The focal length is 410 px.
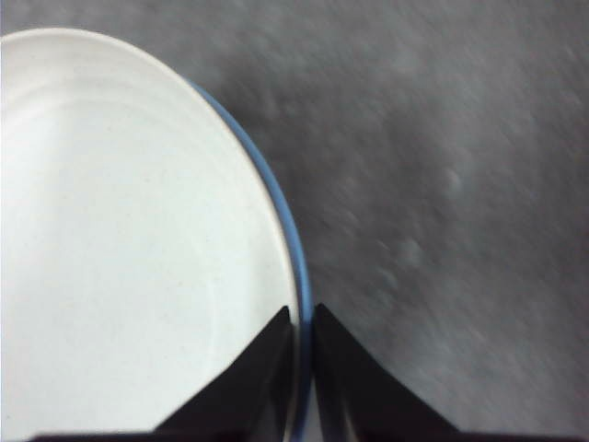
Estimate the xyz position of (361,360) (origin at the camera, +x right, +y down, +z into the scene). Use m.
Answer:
(0.013, 0.030, 0.088)

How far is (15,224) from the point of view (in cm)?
16.9

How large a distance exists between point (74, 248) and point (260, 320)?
0.269 ft

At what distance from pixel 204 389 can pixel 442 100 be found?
0.717 feet

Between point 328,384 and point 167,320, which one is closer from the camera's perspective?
point 328,384

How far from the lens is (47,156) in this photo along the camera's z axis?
0.166m

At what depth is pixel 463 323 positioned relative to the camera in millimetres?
209

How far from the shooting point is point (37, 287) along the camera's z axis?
166mm

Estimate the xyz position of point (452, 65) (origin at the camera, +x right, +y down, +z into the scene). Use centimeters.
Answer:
(8.9, -9.1, 24.7)

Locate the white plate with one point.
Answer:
(120, 249)

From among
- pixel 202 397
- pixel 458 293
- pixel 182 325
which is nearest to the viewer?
pixel 202 397

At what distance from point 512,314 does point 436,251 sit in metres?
0.046

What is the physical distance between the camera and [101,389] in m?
0.157

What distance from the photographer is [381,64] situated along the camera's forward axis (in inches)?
10.35

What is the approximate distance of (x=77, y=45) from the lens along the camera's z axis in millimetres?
147

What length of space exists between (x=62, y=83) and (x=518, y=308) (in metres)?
0.223

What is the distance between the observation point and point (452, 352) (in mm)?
207

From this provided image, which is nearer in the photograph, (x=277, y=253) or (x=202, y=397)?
(x=202, y=397)
